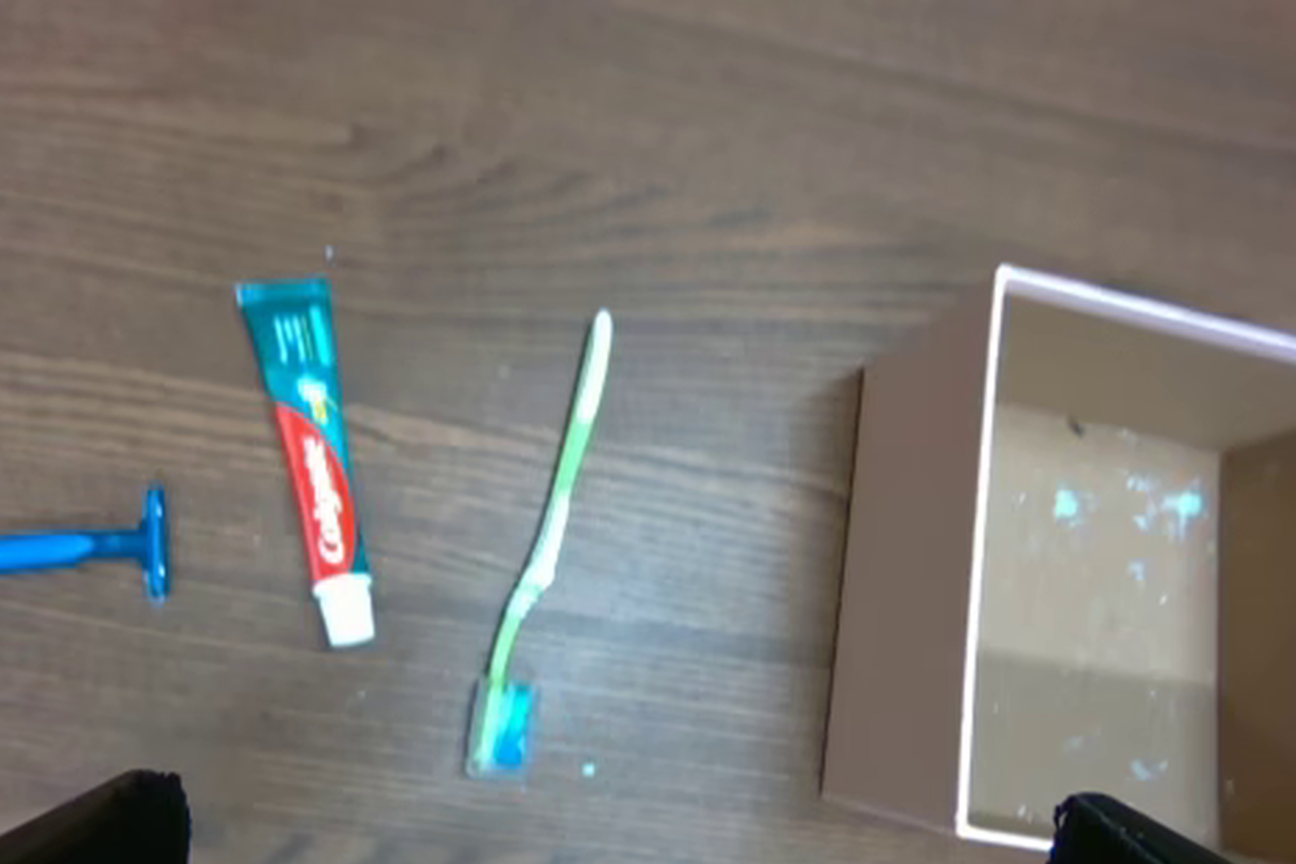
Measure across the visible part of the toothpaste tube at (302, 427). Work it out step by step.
Real size ≈ 14.4 cm
Edge pixels: (281, 282), (334, 646)
Size in pixels = √((334 - 281)² + (646 - 282)²) = 368 px
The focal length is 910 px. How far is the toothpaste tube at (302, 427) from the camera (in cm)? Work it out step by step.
Distance from the camera = focal length · real size / size in pixels = 910 · 14.4 / 368 = 35.6 cm
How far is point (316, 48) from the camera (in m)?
0.386
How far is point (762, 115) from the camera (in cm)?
42.1
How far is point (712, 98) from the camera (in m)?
0.417
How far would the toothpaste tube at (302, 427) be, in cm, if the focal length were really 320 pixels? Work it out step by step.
Distance from the camera = focal length · real size / size in pixels = 320 · 14.4 / 368 = 12.5 cm
